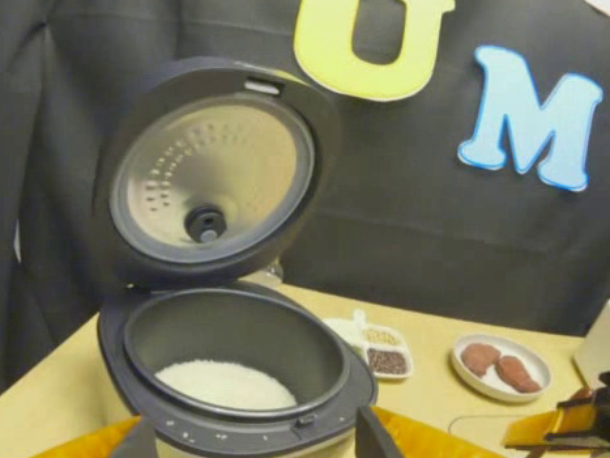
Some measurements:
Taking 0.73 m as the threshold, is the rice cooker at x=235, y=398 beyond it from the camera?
No
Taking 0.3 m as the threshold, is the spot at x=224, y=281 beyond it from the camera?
Yes
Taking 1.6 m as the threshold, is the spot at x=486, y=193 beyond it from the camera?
No
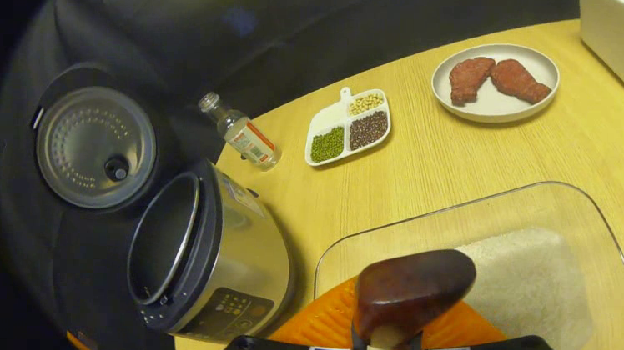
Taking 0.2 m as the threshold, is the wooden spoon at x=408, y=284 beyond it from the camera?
No
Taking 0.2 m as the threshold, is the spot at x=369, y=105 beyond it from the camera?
Yes
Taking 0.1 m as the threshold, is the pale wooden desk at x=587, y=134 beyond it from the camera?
Yes
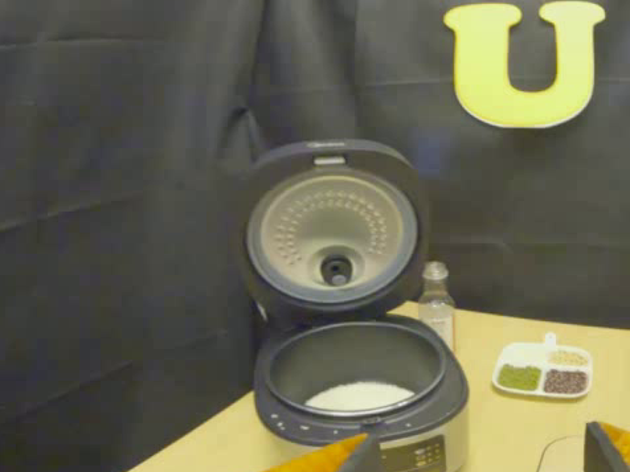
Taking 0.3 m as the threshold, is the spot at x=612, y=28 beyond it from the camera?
Yes
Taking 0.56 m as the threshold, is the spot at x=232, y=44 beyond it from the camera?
Yes
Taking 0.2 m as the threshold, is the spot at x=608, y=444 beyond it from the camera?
No
